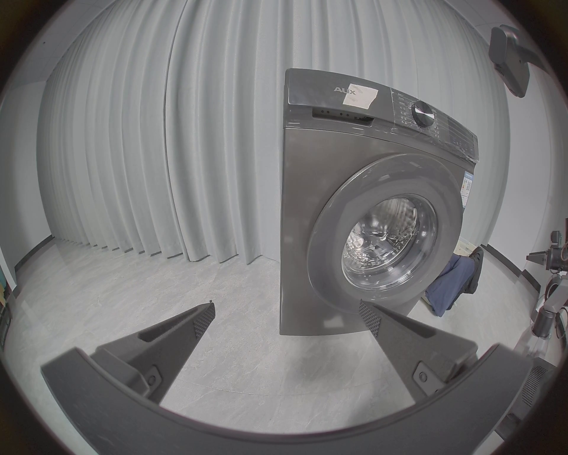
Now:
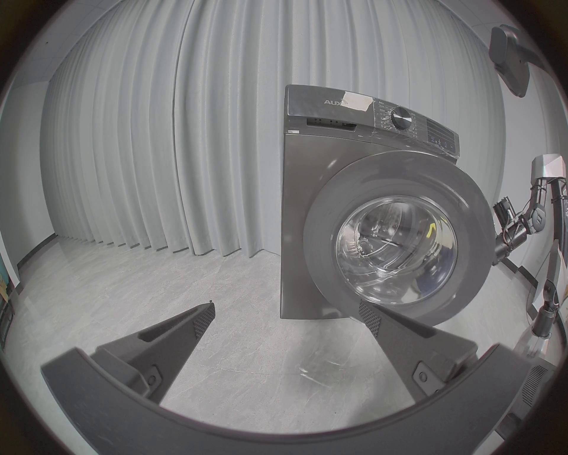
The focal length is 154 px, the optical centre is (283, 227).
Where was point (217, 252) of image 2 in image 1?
[213, 258]
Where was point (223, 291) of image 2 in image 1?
[219, 302]
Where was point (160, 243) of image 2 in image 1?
[154, 248]
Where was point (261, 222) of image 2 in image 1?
[259, 226]
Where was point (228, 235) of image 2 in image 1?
[224, 241]
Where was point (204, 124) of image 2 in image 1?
[197, 122]
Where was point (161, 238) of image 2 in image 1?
[154, 243]
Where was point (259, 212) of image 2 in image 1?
[256, 217]
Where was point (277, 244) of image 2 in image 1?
[277, 250]
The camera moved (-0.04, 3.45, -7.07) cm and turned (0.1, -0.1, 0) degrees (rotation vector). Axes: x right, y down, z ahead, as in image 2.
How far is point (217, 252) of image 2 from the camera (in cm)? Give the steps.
In image 1: (213, 258)
Lens distortion: small
Corrected for the turn = (213, 258) rotated by (-0.1, 0.1, 0) degrees = (213, 258)
Parallax in y = 258 - 252 = 6 px, too small to triangulate
Estimated depth ~ 110.5 cm
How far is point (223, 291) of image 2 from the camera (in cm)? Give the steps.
In image 1: (219, 302)
Lens distortion: too large to triangulate
Estimated depth ~ 77.7 cm
